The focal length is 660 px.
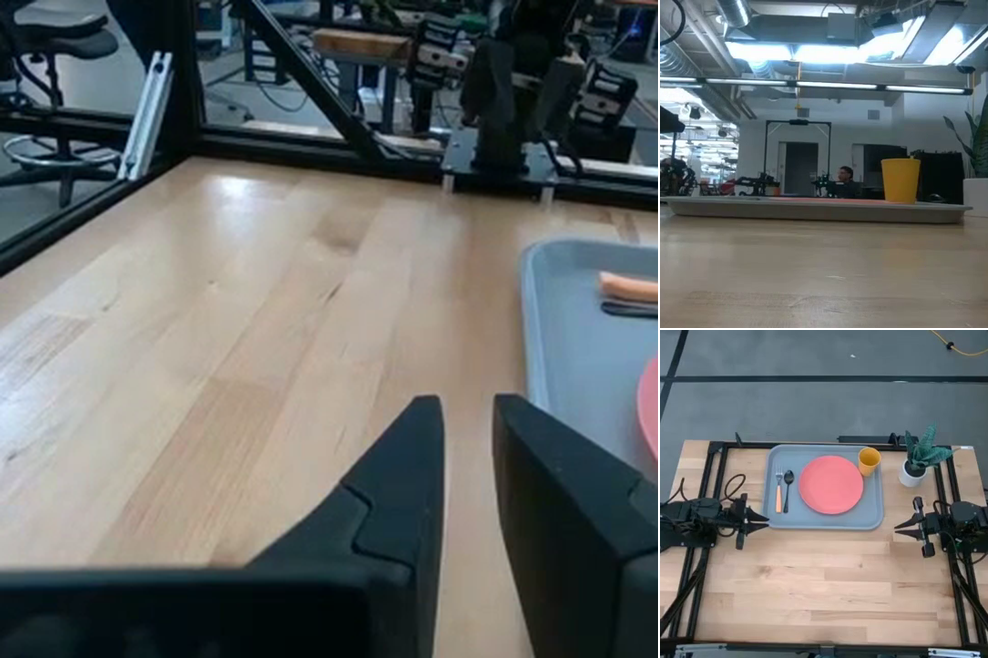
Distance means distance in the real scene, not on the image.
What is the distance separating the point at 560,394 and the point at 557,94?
0.253 metres

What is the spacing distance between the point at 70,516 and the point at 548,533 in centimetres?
24.9

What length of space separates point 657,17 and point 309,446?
16.358 ft

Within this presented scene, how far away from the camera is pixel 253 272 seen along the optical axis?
0.500m

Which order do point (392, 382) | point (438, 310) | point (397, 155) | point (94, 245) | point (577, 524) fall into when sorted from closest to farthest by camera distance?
point (577, 524)
point (392, 382)
point (438, 310)
point (94, 245)
point (397, 155)

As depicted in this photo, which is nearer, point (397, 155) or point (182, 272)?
point (182, 272)

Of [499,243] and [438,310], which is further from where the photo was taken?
[499,243]

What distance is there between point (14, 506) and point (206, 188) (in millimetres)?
420

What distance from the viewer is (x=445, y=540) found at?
0.273 meters

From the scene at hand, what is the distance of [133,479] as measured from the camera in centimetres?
30.4

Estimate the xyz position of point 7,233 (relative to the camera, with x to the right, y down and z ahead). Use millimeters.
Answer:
(-237, -72, 524)

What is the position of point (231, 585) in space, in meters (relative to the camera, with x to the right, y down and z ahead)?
(-0.005, 0.013, 0.035)

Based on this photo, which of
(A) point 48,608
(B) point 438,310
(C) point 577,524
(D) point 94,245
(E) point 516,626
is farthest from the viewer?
(D) point 94,245

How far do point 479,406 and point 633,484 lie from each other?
0.294 meters

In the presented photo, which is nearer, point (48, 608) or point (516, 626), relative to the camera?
point (48, 608)

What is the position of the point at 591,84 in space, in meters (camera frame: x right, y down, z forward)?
(0.217, -0.203, 0.521)

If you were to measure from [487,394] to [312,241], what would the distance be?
0.236 meters

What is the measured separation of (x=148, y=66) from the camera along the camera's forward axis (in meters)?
0.741

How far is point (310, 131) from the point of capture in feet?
2.558

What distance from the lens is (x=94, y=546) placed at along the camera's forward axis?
27.0 centimetres

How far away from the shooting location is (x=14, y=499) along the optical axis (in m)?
0.291

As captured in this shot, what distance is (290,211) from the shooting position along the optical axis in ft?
2.009

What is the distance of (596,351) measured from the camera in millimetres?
416
